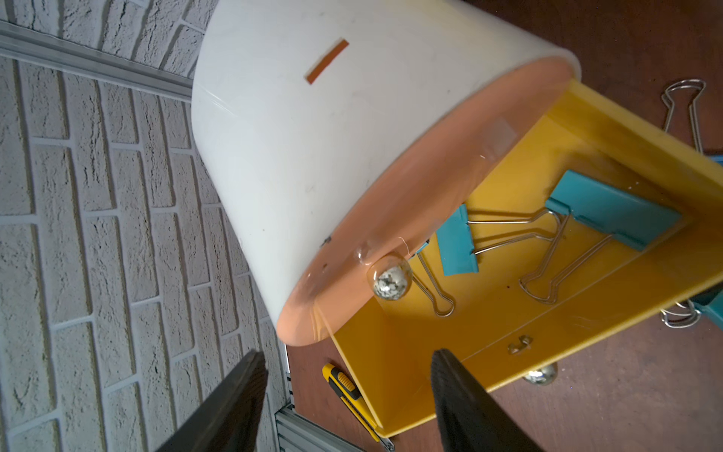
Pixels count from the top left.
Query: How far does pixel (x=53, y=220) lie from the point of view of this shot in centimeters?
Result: The distance from the camera to pixel (x=53, y=220) is 40 cm.
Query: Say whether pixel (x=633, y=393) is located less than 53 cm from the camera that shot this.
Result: Yes
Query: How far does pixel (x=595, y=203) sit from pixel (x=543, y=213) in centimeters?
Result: As the crow flies, pixel (x=543, y=213) to pixel (x=595, y=203) is 3 cm.
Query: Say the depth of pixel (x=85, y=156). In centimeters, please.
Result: Looking through the camera, pixel (x=85, y=156) is about 44 cm away.
